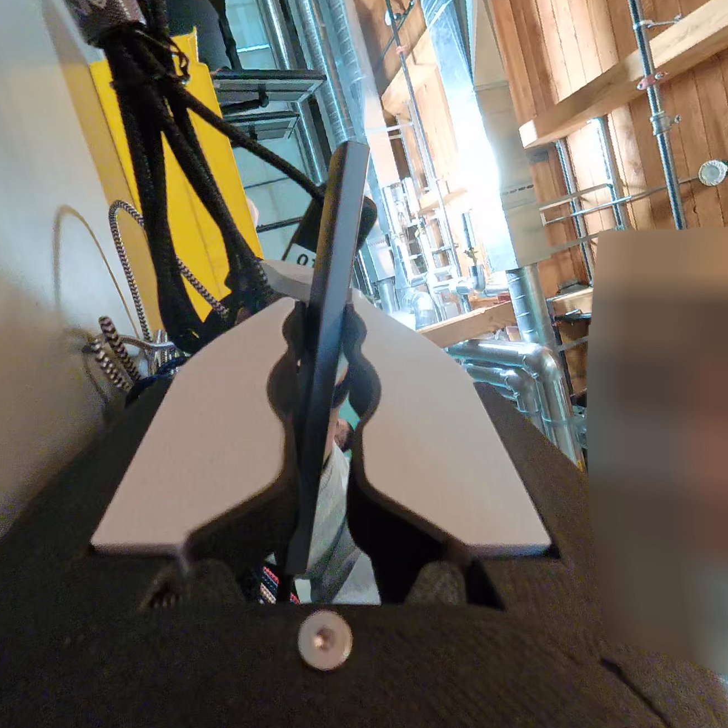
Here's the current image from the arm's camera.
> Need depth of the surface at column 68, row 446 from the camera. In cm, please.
11.6
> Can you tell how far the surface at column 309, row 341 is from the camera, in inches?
5.0
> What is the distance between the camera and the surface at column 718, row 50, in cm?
220.0
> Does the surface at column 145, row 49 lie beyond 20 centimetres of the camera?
nope
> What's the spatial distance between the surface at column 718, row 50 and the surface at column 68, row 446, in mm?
3148
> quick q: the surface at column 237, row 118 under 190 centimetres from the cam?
yep
